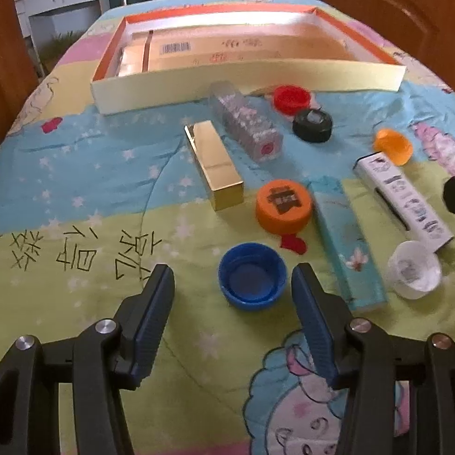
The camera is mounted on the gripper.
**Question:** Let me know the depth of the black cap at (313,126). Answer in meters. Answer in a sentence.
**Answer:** The black cap at (313,126) appears at a camera distance of 0.194 meters.

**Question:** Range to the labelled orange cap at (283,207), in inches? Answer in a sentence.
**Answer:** The range from the camera to the labelled orange cap at (283,207) is 5.8 inches.

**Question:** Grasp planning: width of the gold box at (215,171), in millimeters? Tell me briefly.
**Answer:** The gold box at (215,171) is approximately 18 millimeters in width.

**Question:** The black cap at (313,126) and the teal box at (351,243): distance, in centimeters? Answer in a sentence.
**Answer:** The actual distance between the black cap at (313,126) and the teal box at (351,243) is close to 9.5 centimeters.

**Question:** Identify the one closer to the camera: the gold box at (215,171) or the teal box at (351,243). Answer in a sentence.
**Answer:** Of the teal box at (351,243) and the gold box at (215,171), the one nearer the lens is the teal box.

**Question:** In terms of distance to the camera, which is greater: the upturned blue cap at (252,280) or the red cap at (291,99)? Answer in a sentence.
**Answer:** Checking the upturned blue cap at (252,280) against the red cap at (291,99), the farther from the camera turns out to be the red cap.

